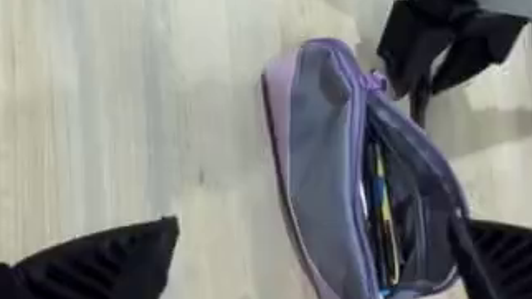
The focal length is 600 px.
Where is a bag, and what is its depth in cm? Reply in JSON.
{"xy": [342, 119], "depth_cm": 42.3}
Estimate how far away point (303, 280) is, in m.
0.484
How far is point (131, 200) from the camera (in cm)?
44.3
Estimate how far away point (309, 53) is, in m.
0.465
